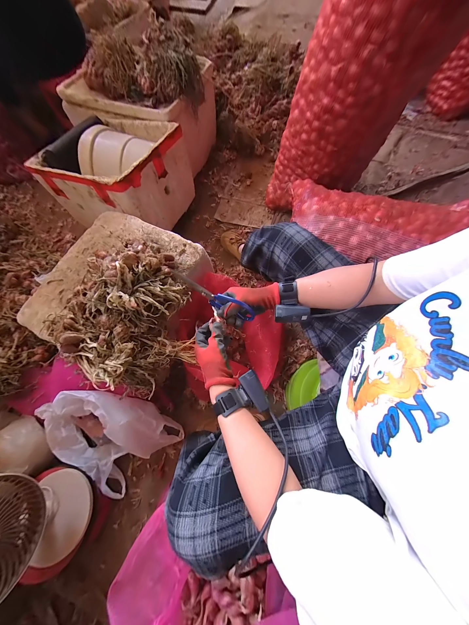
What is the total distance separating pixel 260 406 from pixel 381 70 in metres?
0.932

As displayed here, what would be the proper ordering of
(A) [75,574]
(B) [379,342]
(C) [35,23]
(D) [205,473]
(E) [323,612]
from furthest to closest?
1. (C) [35,23]
2. (A) [75,574]
3. (D) [205,473]
4. (B) [379,342]
5. (E) [323,612]

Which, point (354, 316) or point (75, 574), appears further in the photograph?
point (75, 574)

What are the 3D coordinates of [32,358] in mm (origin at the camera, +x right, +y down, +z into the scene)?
(-801, 183, 781)

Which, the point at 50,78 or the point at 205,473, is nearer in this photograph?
the point at 205,473

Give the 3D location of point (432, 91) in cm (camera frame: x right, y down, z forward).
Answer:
(147.6, -164.6, 146.7)

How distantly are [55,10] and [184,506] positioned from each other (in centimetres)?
228.5

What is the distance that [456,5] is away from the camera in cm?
50.0

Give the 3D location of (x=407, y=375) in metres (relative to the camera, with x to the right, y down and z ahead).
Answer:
(0.198, 0.072, 0.225)

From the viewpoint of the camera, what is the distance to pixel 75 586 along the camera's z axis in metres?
0.600

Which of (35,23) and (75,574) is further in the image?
(35,23)

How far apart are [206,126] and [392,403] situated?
1519 millimetres

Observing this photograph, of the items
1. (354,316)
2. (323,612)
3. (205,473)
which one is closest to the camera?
(323,612)

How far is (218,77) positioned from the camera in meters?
1.529

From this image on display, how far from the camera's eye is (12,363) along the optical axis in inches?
29.43

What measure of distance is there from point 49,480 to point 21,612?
1.623 ft

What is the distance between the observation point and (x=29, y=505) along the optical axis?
482 mm

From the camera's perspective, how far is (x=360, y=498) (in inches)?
11.92

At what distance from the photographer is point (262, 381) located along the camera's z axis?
65.4cm

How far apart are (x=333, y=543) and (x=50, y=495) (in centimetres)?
84.9

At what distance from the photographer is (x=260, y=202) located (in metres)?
1.160

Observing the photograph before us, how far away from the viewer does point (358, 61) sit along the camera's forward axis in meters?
0.570

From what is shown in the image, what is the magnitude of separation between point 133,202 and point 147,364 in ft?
1.970
